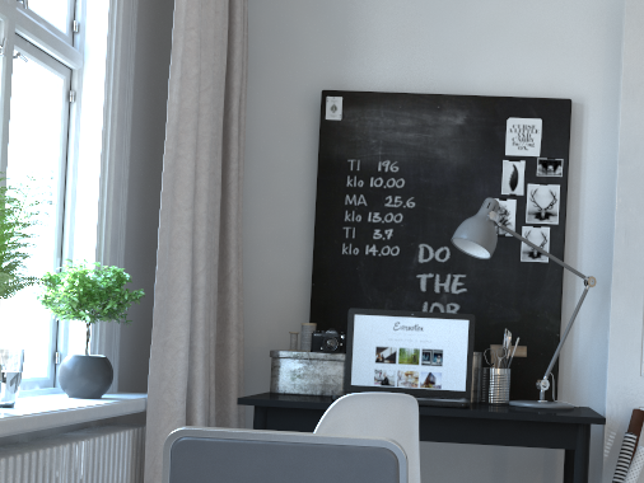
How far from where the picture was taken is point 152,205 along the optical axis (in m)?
4.12

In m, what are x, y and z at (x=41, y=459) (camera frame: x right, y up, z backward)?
(-0.69, -0.54, -2.83)

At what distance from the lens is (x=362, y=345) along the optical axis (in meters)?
3.93

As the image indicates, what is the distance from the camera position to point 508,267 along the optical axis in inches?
165

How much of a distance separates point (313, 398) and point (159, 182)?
3.36ft

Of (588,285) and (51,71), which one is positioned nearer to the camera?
(51,71)

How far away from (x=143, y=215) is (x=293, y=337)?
0.68 m

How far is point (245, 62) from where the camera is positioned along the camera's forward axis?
14.2 feet

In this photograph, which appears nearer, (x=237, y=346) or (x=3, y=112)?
(x=3, y=112)

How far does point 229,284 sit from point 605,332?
55.6 inches

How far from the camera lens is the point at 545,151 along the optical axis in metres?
4.22

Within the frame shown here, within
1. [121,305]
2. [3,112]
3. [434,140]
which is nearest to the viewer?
[3,112]

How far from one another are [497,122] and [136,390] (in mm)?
1651

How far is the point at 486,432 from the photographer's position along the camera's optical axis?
3507mm

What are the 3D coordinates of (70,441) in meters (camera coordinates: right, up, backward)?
(-0.67, -0.54, -3.05)

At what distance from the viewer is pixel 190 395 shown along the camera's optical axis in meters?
3.68

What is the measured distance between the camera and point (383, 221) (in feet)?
14.1

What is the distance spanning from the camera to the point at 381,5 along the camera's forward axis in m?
4.43

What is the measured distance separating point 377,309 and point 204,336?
0.62m

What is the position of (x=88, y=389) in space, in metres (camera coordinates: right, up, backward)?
(-0.67, -0.43, -3.28)

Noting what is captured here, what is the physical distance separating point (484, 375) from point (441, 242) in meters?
0.58

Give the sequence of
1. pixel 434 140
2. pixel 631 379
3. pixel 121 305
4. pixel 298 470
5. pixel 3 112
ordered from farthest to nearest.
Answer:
pixel 434 140
pixel 631 379
pixel 121 305
pixel 3 112
pixel 298 470

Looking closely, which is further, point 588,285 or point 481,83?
point 481,83
